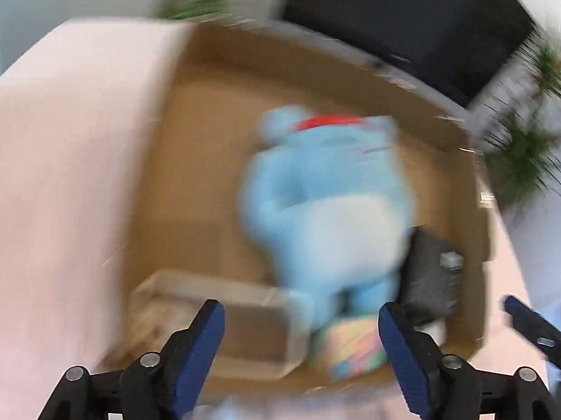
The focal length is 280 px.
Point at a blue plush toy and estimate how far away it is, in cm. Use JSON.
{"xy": [328, 202], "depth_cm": 22.5}
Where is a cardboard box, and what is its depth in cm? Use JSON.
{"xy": [233, 73], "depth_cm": 28.6}
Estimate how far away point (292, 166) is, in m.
0.240
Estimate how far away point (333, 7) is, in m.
0.747
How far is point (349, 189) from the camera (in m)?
0.226
